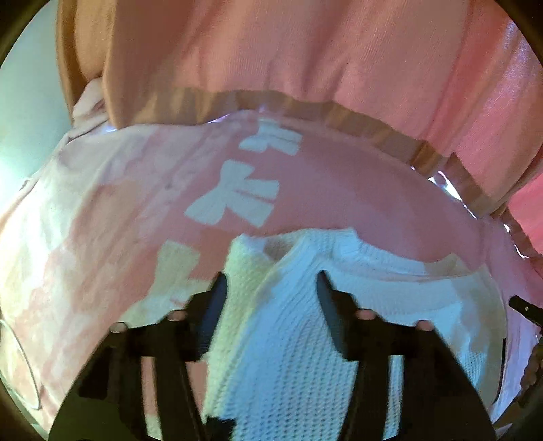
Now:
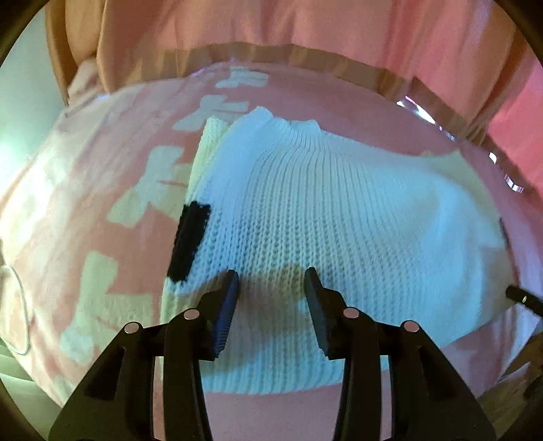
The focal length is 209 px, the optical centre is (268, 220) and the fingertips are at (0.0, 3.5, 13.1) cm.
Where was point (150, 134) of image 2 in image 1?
[161, 216]
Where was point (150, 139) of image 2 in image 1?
[161, 226]
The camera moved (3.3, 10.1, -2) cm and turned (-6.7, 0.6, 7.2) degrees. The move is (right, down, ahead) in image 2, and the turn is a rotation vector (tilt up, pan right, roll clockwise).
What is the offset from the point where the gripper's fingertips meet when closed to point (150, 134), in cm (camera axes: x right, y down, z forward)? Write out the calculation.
Match in image 1: (161, 216)
Lens distortion: too large to triangulate
Depth ~ 23.2 cm
Right of the camera ~ -15.9 cm
Down from the camera ~ -11.6 cm
From the fingertips = (right, down, depth) - fingertips = (-15.9, -11.6, 23.2) - (0.0, 3.5, 13.1) = (-15.9, -15.1, 10.1) cm
Between the fingers? no
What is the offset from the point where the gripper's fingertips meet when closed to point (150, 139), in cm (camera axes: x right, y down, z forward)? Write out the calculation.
Match in image 1: (161, 226)
Lens distortion: too large to triangulate
Depth ~ 22.5 cm
Right of the camera ~ -15.3 cm
Down from the camera ~ -10.4 cm
From the fingertips = (right, down, depth) - fingertips = (-15.3, -10.4, 22.5) - (0.0, 3.5, 13.1) = (-15.3, -13.9, 9.4) cm
Between the fingers? no
